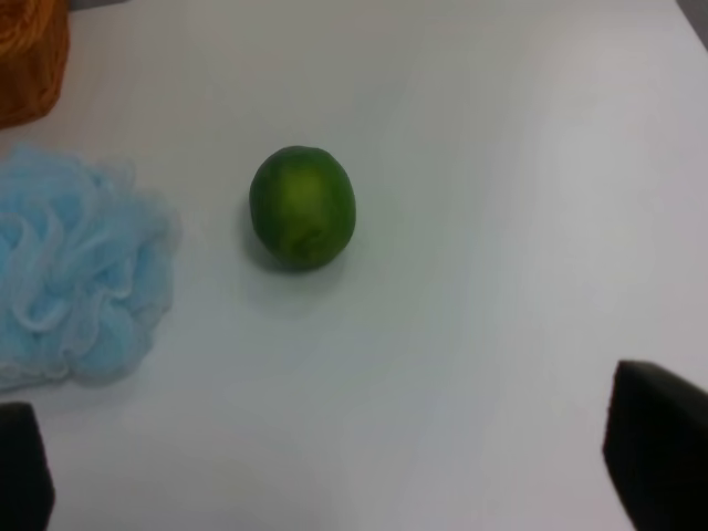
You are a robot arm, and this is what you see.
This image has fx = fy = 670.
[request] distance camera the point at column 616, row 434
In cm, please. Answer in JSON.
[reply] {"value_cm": 9.5}
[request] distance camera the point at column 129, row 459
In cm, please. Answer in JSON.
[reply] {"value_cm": 29.7}
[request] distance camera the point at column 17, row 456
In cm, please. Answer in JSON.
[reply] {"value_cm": 9.5}
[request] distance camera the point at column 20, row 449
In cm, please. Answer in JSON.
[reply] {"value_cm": 9.6}
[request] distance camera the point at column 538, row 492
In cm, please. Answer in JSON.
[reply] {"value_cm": 29.8}
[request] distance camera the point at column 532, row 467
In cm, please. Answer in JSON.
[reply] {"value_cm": 30.3}
